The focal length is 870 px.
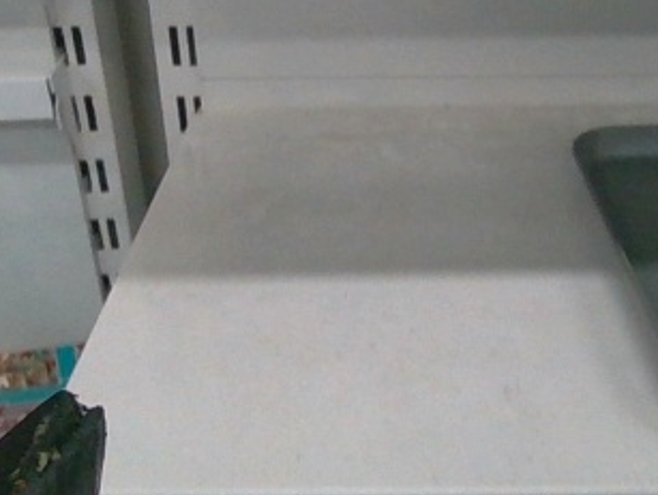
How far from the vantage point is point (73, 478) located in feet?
0.31

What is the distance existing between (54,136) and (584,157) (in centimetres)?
36.1

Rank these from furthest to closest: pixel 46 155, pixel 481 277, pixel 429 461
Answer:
1. pixel 46 155
2. pixel 481 277
3. pixel 429 461

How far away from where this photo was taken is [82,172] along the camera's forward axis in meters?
0.63

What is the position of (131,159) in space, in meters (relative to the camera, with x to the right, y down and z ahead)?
(-0.144, -0.065, 0.636)

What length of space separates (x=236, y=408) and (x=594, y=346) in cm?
14.8

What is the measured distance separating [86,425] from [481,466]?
0.23 meters

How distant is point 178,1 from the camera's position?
0.56 metres

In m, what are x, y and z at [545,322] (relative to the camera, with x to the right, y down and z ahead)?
(0.093, 0.032, 0.372)

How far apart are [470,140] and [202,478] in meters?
0.31

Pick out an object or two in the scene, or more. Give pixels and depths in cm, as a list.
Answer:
- shelf (369,331): 37.3 cm

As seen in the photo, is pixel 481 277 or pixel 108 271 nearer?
pixel 481 277

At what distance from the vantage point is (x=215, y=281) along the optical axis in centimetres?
41.2

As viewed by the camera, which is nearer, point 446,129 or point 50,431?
point 50,431

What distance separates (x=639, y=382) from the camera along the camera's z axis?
0.34 m

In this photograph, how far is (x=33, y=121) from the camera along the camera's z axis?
60.3 cm

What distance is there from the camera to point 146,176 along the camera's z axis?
0.65m

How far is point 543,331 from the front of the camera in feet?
1.21
